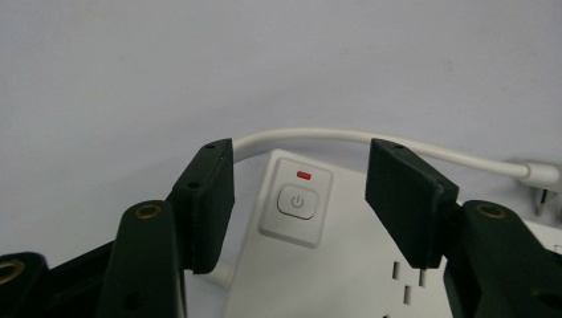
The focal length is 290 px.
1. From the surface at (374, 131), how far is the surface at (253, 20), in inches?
5 inches
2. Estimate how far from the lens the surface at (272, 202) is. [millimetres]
135 millimetres
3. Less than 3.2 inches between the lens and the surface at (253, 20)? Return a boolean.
false
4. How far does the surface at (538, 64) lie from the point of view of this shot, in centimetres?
22 centimetres
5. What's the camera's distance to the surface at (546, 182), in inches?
6 inches
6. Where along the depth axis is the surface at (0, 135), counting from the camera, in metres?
0.16 metres
